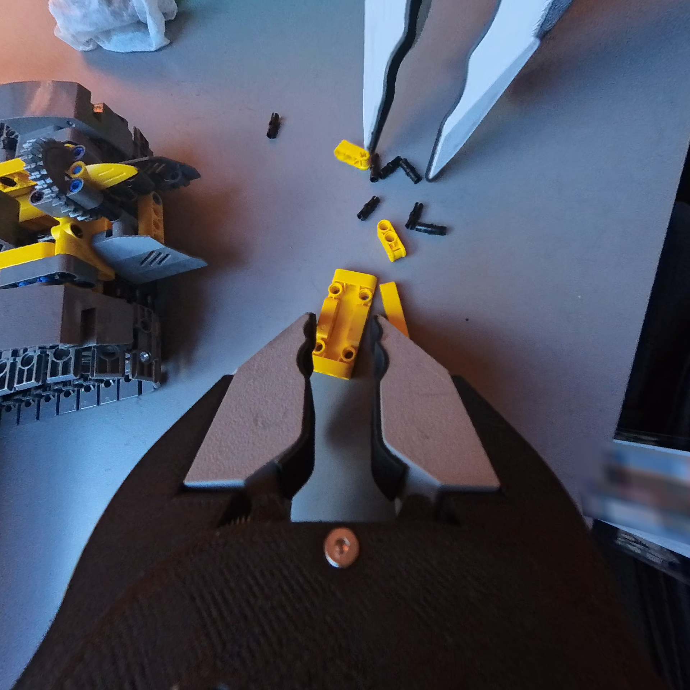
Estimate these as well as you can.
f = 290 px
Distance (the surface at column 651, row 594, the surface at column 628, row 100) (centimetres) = 29.1
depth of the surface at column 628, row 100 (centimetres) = 16.9
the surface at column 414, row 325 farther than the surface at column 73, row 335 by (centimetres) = 4.5
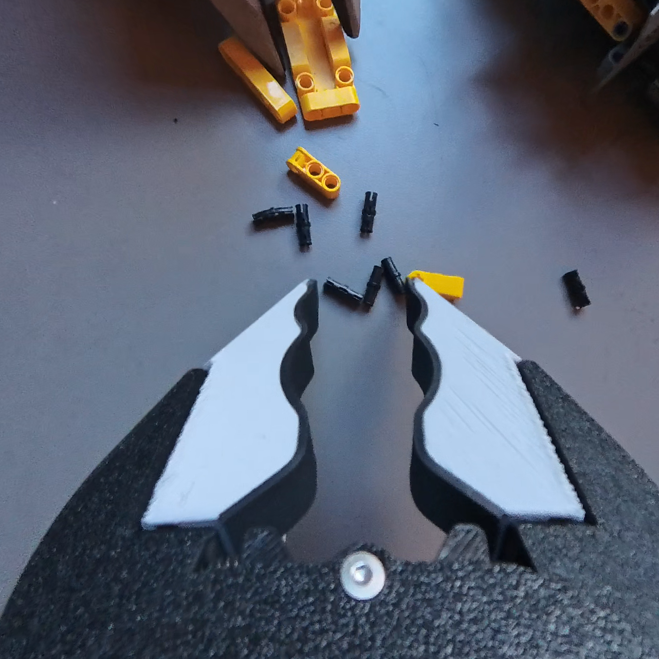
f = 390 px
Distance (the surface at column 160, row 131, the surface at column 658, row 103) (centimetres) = 20.9
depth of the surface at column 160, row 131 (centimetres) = 16.4
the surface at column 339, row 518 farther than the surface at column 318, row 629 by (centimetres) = 10.4
